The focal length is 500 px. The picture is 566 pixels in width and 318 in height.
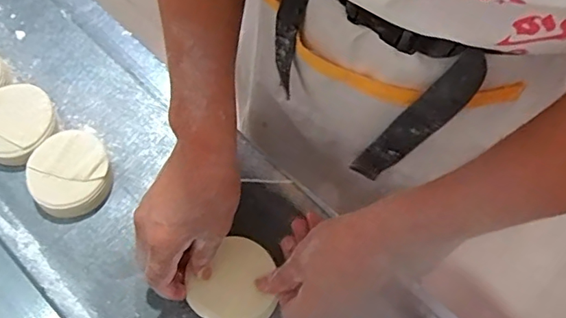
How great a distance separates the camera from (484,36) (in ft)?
1.088

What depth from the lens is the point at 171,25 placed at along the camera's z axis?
38.3cm

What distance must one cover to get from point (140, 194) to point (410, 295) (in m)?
0.303

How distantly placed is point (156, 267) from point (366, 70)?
24.1cm

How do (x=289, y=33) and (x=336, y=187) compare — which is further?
(x=336, y=187)

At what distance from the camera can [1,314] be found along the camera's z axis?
48.2cm

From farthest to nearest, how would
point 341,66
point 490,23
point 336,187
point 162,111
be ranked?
1. point 336,187
2. point 162,111
3. point 341,66
4. point 490,23

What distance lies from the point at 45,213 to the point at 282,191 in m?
0.256

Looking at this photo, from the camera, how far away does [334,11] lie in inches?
15.75

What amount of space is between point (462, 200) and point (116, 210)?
13.64 inches

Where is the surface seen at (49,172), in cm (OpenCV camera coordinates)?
(-24.8, 1.4, 50.6)

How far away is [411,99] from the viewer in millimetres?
426

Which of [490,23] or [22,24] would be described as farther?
[22,24]

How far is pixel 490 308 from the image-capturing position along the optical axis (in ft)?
4.454

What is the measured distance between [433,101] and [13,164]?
440mm

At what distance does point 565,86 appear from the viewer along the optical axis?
0.424m

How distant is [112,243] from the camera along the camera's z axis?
1.657ft

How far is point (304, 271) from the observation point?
41.4 centimetres

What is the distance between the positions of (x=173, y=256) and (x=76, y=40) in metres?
0.351

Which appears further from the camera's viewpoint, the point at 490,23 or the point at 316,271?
the point at 316,271

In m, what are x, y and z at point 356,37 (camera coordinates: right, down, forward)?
(0.056, -0.094, 0.399)

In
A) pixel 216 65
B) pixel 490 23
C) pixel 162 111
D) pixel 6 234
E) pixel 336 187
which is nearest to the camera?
pixel 490 23

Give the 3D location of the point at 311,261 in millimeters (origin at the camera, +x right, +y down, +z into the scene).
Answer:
(23, 84, 403)
